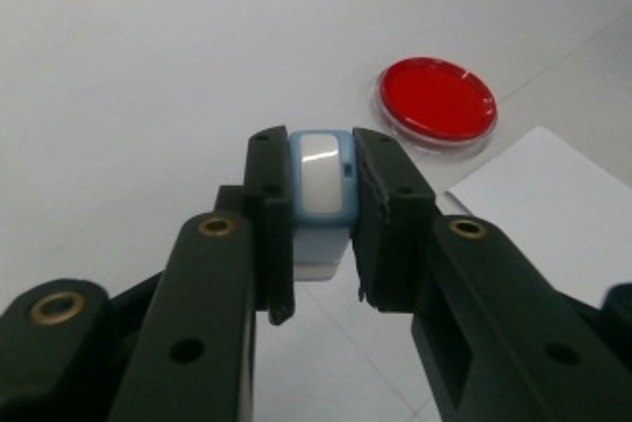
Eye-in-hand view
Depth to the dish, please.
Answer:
27.5 cm.
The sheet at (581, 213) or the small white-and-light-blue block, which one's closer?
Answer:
The closer one is the small white-and-light-blue block.
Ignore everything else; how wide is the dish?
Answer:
7.7 cm
